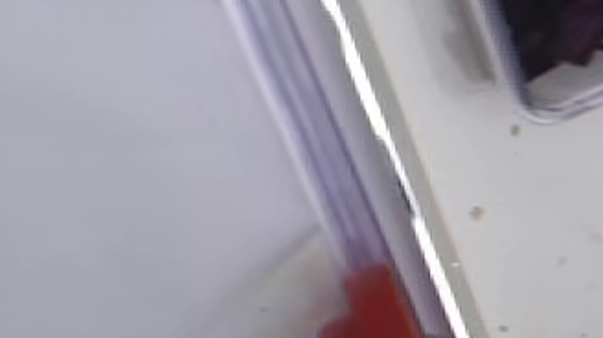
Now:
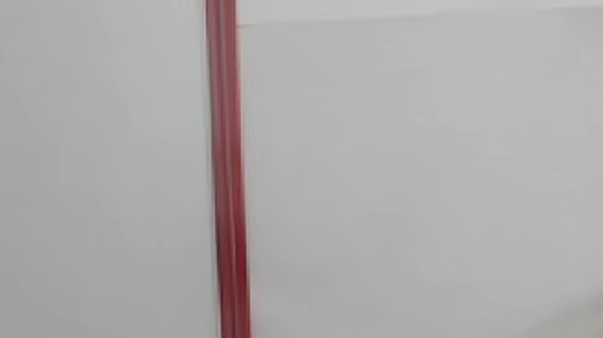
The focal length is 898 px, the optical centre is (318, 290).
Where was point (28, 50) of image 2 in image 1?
out of view
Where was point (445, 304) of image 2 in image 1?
out of view
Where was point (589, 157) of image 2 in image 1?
[144, 139]
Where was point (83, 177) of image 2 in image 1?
out of view
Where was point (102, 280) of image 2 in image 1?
out of view
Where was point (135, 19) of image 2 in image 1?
out of view
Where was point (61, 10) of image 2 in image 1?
out of view
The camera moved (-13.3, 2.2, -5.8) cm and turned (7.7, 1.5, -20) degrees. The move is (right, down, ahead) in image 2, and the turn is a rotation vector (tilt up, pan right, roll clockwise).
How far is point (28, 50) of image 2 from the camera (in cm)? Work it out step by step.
Match in image 1: out of view, so can't triangulate
Estimated depth ≈ 29.8 cm
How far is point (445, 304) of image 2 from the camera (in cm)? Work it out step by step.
Match in image 1: out of view, so can't triangulate
Estimated depth ≈ 31.2 cm
